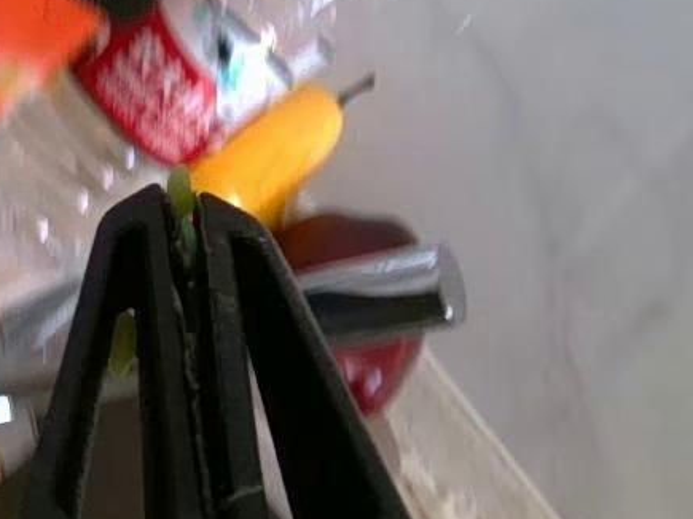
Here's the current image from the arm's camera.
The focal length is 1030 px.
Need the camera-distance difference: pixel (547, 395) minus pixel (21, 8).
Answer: 0.307 m
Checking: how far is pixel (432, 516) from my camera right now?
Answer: 0.520 m
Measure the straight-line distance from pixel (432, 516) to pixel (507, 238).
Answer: 0.138 m
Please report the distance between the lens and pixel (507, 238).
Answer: 0.512 m
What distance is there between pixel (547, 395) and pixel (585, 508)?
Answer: 0.059 m
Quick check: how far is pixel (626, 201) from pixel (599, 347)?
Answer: 0.069 m
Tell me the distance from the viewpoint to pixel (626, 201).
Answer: 0.501 m
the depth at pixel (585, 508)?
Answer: 0.533 m
